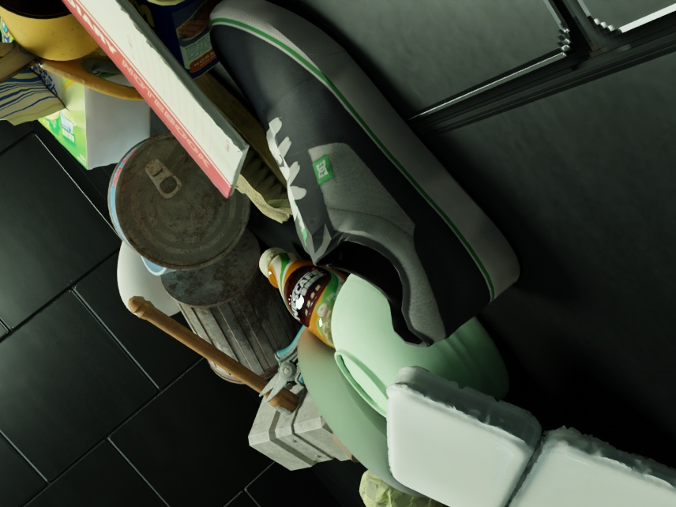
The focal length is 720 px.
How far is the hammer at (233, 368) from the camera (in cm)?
85.6
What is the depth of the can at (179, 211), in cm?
70.0
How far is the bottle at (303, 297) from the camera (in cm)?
68.3
